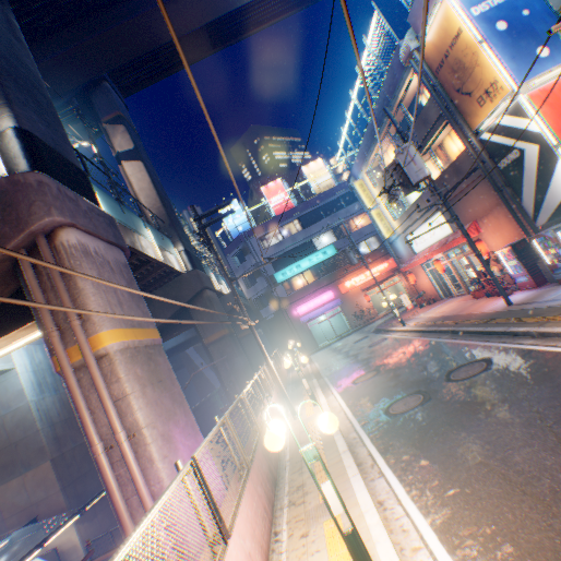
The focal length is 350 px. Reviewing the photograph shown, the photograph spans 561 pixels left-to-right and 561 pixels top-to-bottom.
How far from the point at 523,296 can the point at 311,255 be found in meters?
26.8

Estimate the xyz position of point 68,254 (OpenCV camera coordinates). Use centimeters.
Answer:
(-501, -61, 813)

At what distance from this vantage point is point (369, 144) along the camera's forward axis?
24369mm

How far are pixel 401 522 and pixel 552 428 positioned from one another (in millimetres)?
2966

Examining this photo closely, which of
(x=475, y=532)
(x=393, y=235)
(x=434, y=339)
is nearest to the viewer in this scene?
(x=475, y=532)

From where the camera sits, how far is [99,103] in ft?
78.7

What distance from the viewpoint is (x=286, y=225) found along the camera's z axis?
41.8 meters

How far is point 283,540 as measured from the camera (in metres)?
6.26

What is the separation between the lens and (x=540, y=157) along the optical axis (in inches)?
484

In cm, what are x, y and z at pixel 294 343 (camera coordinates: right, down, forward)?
(150, 699, 3933)

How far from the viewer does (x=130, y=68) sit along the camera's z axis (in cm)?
2580

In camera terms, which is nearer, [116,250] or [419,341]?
[116,250]

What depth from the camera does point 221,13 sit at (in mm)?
23406

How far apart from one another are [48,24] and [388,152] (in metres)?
22.8

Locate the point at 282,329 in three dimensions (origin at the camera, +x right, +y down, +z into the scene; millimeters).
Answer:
(155, 5518, 40084)

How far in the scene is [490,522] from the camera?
4714 millimetres

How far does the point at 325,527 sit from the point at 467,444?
3040mm

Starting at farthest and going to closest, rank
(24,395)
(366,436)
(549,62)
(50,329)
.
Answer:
(24,395) → (549,62) → (366,436) → (50,329)

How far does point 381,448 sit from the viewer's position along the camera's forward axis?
8.34 metres

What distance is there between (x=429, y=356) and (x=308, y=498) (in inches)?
337

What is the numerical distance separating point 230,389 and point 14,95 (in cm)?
1720

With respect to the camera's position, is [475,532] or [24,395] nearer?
[475,532]

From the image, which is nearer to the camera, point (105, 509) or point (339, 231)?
point (105, 509)
